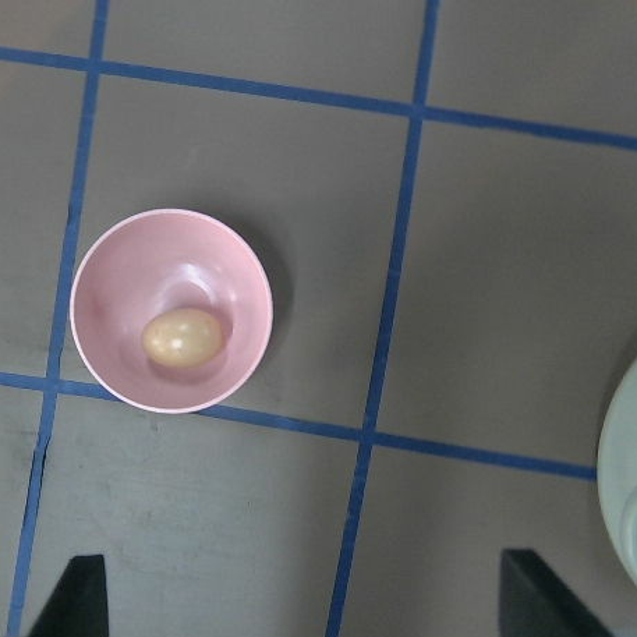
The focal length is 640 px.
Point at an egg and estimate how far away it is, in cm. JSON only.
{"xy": [183, 338], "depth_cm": 45.0}
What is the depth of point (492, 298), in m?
0.476
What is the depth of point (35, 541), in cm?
49.3
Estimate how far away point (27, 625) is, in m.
0.495
